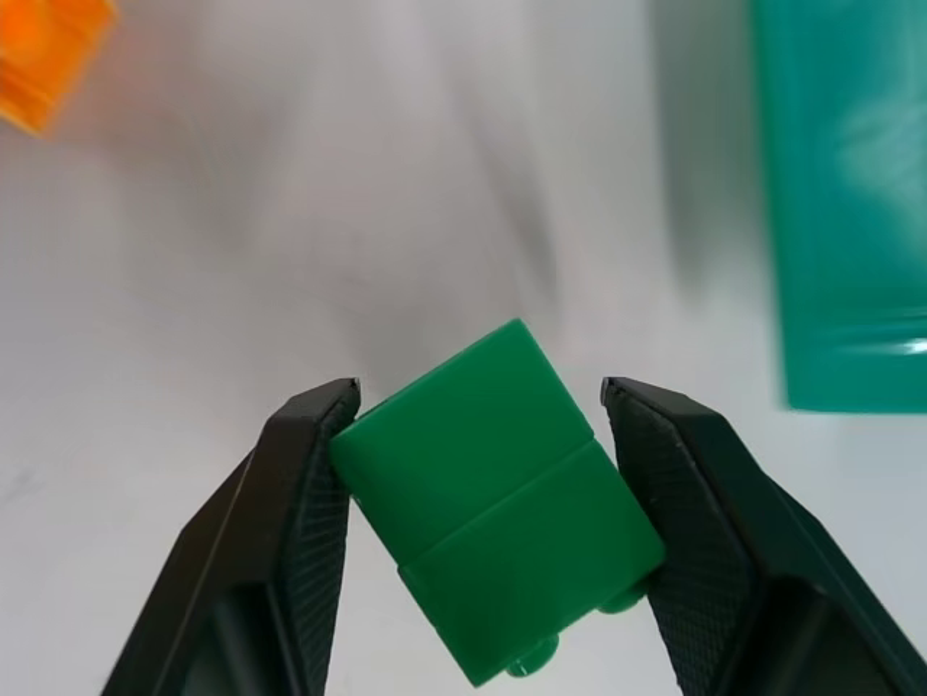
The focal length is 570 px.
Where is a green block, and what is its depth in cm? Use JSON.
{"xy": [500, 500], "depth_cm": 7.8}
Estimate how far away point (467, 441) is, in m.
0.08
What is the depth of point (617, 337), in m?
0.14
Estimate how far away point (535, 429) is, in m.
0.08
